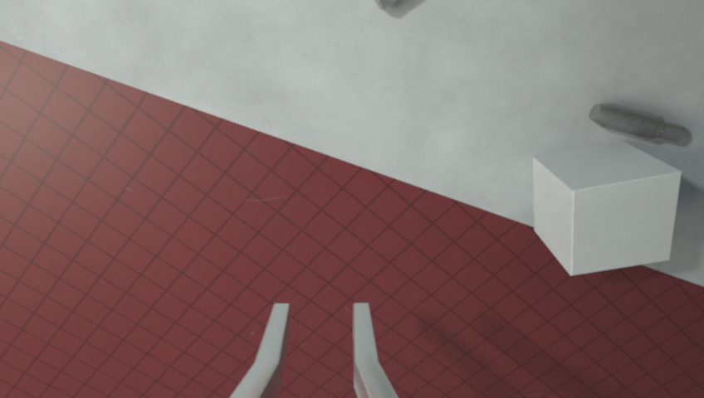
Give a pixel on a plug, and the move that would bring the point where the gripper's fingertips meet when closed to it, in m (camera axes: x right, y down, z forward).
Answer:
(636,122), offset (0.147, -0.083, 0.033)

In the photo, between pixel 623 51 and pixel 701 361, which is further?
pixel 701 361

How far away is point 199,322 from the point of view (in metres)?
0.268

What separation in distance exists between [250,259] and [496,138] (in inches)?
5.99

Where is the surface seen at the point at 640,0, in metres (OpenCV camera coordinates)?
(0.129, -0.089, 0.191)

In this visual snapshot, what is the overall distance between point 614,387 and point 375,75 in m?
0.269

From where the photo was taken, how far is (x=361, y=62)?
0.202 metres

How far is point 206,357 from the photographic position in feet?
0.921

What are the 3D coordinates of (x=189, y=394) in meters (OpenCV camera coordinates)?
(-0.112, 0.135, 0.295)

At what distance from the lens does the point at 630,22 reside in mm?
195

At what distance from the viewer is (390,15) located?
0.193 m

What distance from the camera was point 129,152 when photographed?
22.1 cm

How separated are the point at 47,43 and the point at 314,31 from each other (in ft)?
0.407

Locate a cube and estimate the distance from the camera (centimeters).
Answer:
(605, 206), 18.4 centimeters

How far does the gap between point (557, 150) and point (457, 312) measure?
0.371 ft

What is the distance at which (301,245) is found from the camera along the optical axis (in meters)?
0.245

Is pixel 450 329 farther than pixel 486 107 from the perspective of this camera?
Yes

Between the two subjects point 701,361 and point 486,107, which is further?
point 701,361

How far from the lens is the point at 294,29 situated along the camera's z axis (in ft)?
0.642
